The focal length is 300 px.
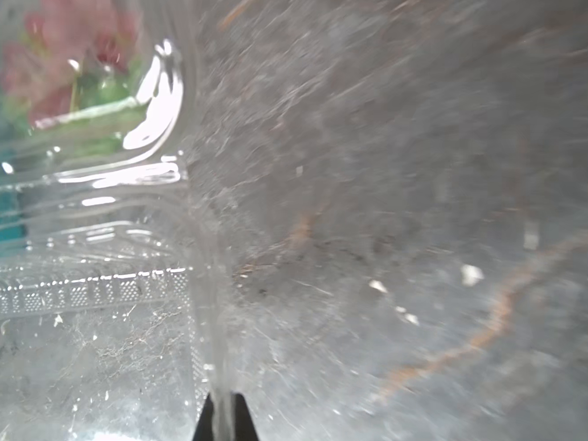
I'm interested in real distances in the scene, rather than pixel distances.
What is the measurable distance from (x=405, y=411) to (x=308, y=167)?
151 mm

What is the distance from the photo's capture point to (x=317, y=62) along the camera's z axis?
0.225 meters

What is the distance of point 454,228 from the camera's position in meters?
0.198

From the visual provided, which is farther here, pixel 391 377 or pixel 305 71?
pixel 305 71

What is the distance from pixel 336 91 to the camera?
0.220 m

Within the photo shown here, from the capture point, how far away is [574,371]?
182 millimetres

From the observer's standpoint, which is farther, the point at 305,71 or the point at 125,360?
the point at 305,71

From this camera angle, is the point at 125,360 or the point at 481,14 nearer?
the point at 125,360

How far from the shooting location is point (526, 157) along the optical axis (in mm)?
199

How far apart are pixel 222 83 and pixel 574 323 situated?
25.1 cm

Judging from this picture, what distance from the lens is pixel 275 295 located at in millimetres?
206

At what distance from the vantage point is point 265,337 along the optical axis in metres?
0.203

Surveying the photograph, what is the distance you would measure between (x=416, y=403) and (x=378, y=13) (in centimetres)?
23.0

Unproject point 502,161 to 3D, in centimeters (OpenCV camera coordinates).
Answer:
(11.3, -3.0, 20.0)

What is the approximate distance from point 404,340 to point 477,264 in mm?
57

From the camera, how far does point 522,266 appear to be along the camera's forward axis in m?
0.192

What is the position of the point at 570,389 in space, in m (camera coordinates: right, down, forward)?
(0.134, 0.080, 0.181)

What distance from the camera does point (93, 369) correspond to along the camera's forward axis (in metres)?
0.183

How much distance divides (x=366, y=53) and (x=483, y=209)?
0.382ft

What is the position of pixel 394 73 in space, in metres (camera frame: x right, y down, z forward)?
(0.061, -0.088, 0.216)
